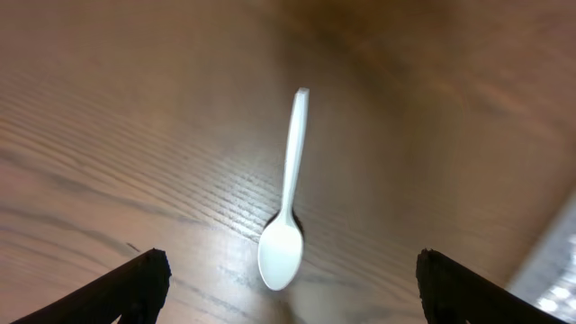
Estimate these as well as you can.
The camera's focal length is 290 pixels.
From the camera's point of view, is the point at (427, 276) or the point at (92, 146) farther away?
The point at (92, 146).
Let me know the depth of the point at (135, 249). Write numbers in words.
Twenty-seven centimetres.
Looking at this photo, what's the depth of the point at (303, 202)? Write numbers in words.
Twenty-five centimetres.
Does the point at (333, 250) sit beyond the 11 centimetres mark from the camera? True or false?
True.
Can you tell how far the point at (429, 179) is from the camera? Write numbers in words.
Twenty-five centimetres.
